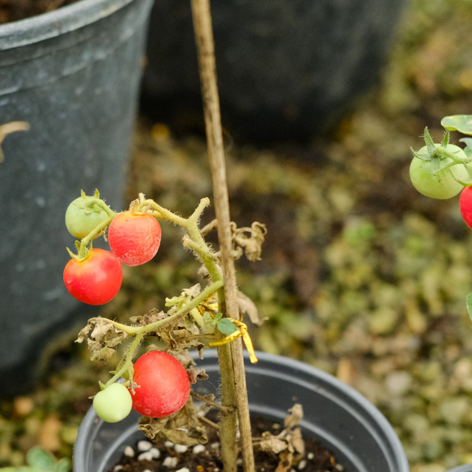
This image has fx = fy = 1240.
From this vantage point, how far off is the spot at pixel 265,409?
Around 617 mm

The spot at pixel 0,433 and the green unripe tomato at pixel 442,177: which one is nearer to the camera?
The green unripe tomato at pixel 442,177

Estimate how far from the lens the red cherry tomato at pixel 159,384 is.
Around 494 mm

